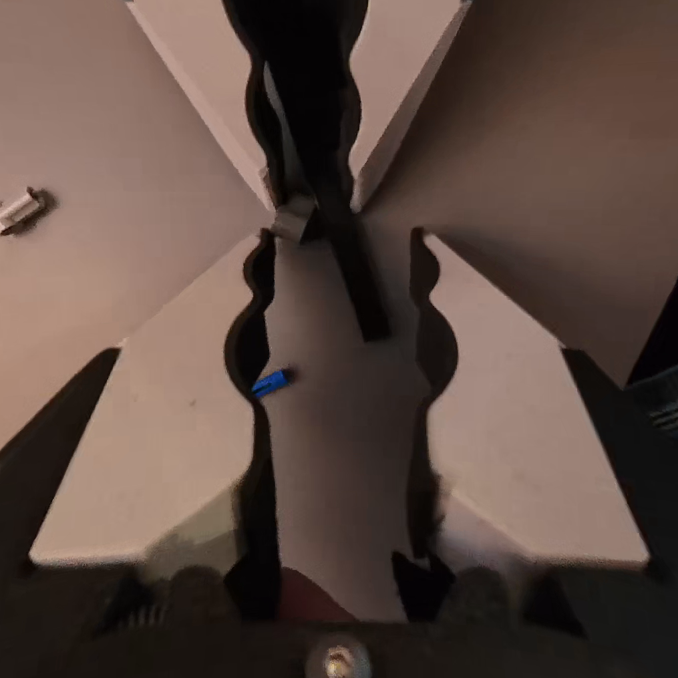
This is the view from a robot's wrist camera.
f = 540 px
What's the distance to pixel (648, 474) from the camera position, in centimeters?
Roughly 7.3 cm.
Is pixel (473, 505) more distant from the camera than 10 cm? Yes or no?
No.
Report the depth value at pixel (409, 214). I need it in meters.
Roughly 0.156 m.
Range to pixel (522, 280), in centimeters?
Roughly 15.7 cm.
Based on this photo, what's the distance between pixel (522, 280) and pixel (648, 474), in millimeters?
Roughly 92 mm.
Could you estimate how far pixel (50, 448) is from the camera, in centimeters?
Roughly 7.7 cm.
